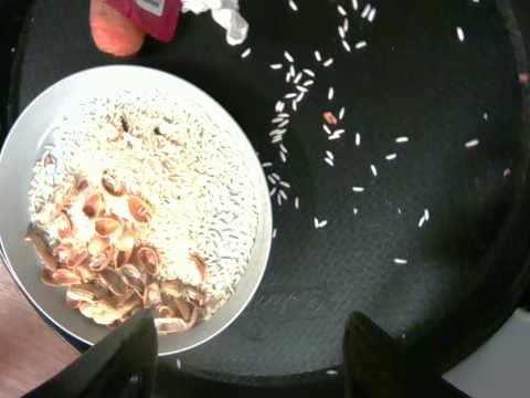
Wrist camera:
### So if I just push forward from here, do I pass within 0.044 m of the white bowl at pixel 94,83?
nope

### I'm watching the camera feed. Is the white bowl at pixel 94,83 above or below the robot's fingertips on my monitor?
above

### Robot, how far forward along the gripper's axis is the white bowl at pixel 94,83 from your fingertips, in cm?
approx. 15.7 cm

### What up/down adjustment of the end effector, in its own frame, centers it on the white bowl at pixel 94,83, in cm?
4.4 cm up

